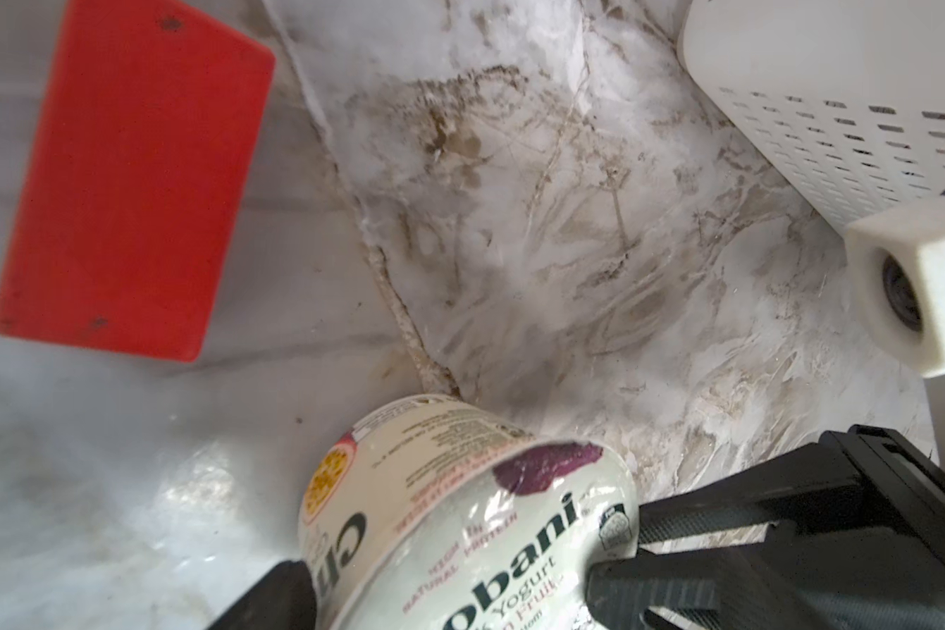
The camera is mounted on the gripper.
In the real world, how long is the small red block located at column 135, row 165? Answer in centimeters.
5.5

What's the range from the camera to the small red block located at column 135, row 165? Answer in centimeters.
7.8

